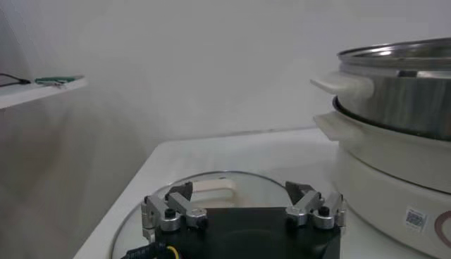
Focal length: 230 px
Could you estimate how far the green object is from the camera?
~18.1 inches
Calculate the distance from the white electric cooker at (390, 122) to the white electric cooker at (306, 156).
~10.9 inches
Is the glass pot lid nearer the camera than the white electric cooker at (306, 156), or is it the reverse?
the glass pot lid
